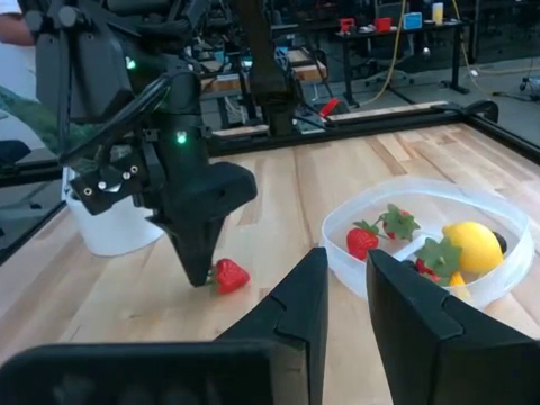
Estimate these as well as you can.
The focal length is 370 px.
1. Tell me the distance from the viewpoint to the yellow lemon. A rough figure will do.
About 32 centimeters
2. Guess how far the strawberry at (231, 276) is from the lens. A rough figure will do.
About 35 centimeters
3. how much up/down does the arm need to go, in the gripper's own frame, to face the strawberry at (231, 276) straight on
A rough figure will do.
13 centimeters down
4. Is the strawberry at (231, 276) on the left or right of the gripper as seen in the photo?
Left
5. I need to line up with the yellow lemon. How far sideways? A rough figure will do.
12 centimeters right
